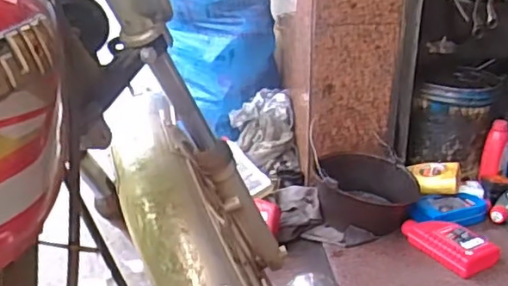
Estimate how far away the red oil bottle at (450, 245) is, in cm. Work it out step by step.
Edge pixels: (408, 219), (486, 270)
Actual size ≈ 23.4 cm
Size in pixels = sqrt((486 - 408)^2 + (270 - 219)^2) = 93 px
Focal length ≈ 590 px
Distance = focal length * actual size / size in pixels = 590 * 23.4 / 93 = 148.5 cm
